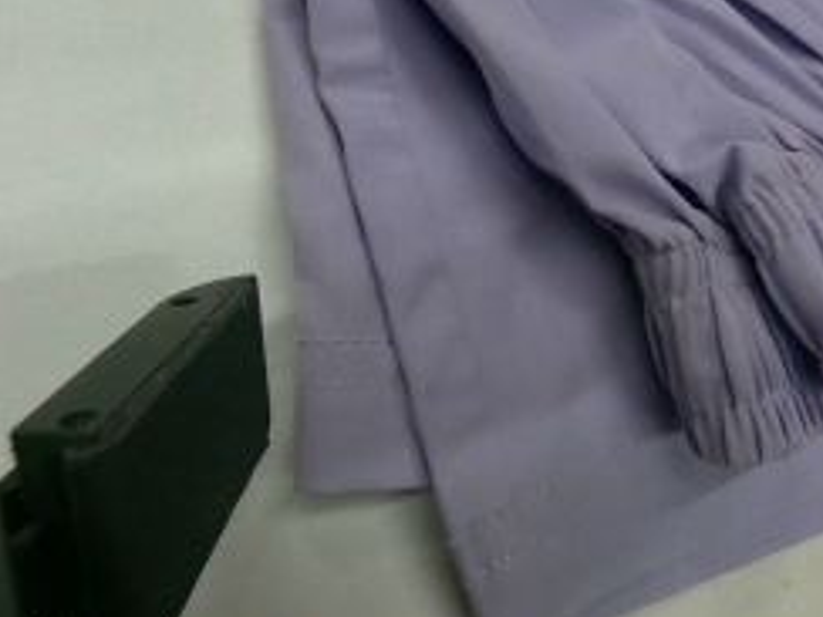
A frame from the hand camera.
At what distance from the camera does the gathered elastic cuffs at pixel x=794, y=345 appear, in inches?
5 inches.
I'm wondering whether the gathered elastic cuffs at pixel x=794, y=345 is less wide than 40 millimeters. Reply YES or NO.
YES.
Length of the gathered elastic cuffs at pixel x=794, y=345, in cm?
4 centimeters.
